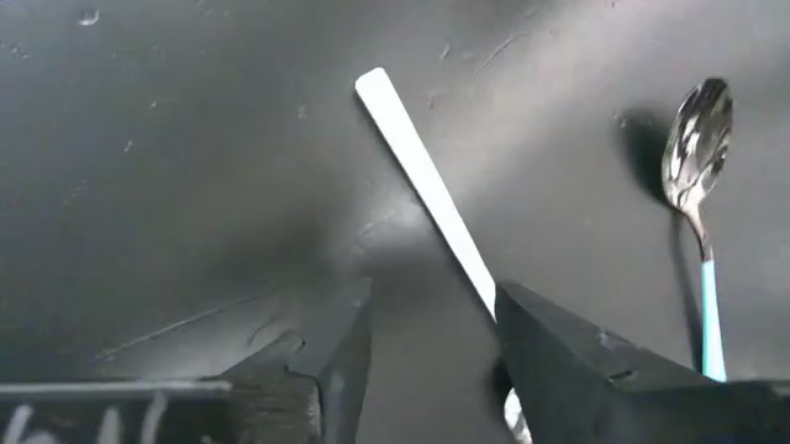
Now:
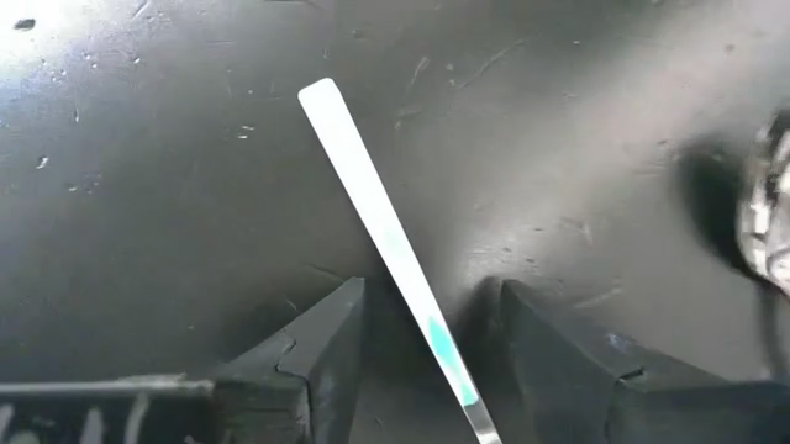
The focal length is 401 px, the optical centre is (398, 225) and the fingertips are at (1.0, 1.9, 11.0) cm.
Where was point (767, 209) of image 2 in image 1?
[678, 160]
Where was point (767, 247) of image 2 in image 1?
[678, 187]
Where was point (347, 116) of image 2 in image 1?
[397, 101]
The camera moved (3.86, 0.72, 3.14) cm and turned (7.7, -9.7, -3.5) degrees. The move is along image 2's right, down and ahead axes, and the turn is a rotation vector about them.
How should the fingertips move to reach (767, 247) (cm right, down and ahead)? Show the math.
In image 1: (678, 187)
Lens distortion: small
With the camera's turn undone = (678, 187) rotated by (-7.7, 9.7, 3.5) degrees = (794, 261)
Disparity in x = 794 - 767 = 27 px
Pixels from centre = 794 - 398 = 396 px
Depth = (focal length × move right - pixels from centre × move ahead) / disparity = (401 × 3.86 - 396 × 3.14) / 27 = (1547.86 - 1243.44) / 27 = 304.42 / 27 = 11.3 cm
Right of the camera = (x - centre x) × depth / focal length = (767 - 398) × 11.3 / 401 = 10.4 cm
Down from the camera = (y - centre y) × depth / focal length = (247 - 225) × 11.3 / 401 = 0.6 cm
From the fingertips = (right, down, depth) - fingertips = (10.4, 0.6, 11.3) - (1.0, 1.9, 11.0) = (9.4, -1.3, 0.3) cm
Is that point where the fingertips would close? no
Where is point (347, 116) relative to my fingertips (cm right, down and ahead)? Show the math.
In image 1: (397, 101)
Lens distortion: small
With the camera's turn undone = (397, 101) rotated by (-7.7, 9.7, 3.5) degrees = (470, 159)
Disparity in x = 470 - 347 = 123 px
Pixels from centre = 470 - 398 = 72 px
Depth = (focal length × move right - pixels from centre × move ahead) / disparity = (401 × 3.86 - 72 × 3.14) / 123 = (1547.86 - 226.08) / 123 = 1321.78 / 123 = 10.7 cm
Right of the camera = (x - centre x) × depth / focal length = (347 - 398) × 10.7 / 401 = -1.4 cm
Down from the camera = (y - centre y) × depth / focal length = (116 - 225) × 10.7 / 401 = -2.9 cm
From the fingertips = (right, down, depth) - fingertips = (-1.4, -2.9, 10.7) - (1.0, 1.9, 11.0) = (-2.4, -4.8, -0.3) cm
Is that point where the fingertips would close? no
